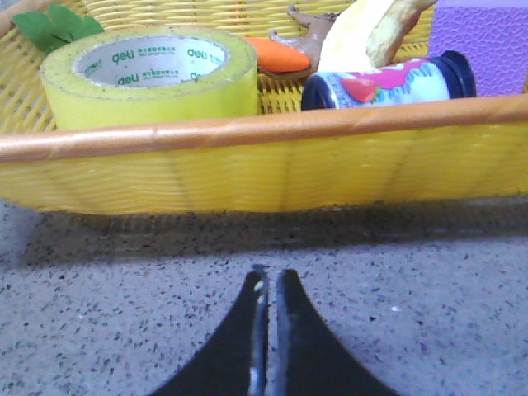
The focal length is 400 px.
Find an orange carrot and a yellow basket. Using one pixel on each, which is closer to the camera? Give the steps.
Orange carrot: at (280, 55), depth ≈ 30.0 cm
Yellow basket: at (248, 169), depth ≈ 15.0 cm
Depths: 15.0 < 30.0
Answer: yellow basket
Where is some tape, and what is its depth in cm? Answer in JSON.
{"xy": [149, 76], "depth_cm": 26.2}
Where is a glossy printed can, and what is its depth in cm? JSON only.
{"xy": [388, 80], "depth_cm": 19.9}
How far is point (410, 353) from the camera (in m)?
0.143
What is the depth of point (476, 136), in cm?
14.1
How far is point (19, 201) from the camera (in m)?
0.165
